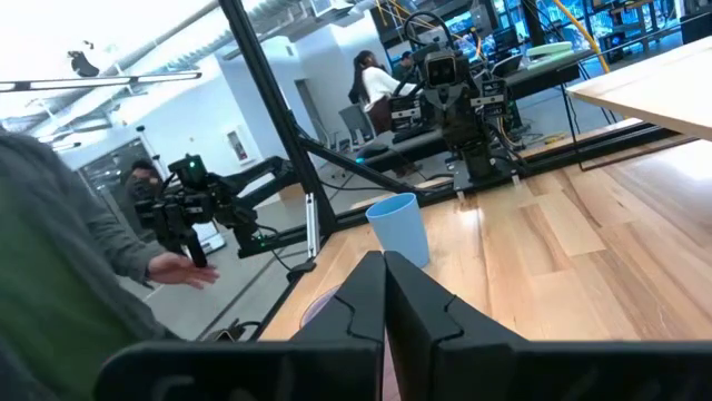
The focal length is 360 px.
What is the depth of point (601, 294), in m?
0.35
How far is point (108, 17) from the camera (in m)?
4.04
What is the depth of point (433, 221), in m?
0.69
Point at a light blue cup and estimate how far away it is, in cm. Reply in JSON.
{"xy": [394, 216], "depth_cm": 50.3}
